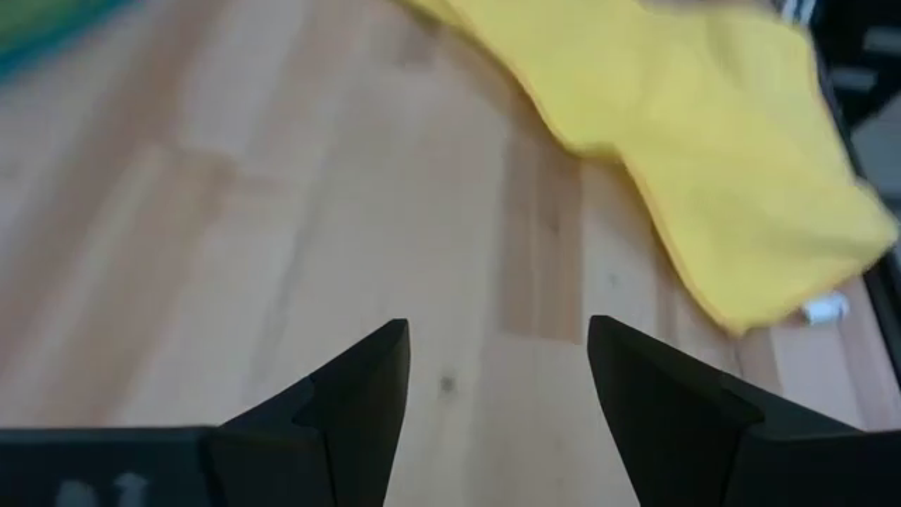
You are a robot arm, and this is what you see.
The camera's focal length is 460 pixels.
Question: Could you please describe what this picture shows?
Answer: A dark two-fingered gripper is held over a light wooden surface with a yellow cloth lying on it, and part of a green and blue object shows in the top left corner.

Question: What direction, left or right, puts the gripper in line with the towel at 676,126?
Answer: In the photo, the towel at 676,126 is found to the right of the gripper.

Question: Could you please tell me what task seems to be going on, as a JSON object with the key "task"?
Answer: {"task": "possibly reaching for or handling a yellow cloth on a wooden table"}

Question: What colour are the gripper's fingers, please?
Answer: Black or very dark grey

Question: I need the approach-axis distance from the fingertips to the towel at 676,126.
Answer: Moving straight along its axis, the tool tip reaches the level of the towel at 676,126 after 17.6 cm.

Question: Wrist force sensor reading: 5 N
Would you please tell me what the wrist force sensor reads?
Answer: 5 N

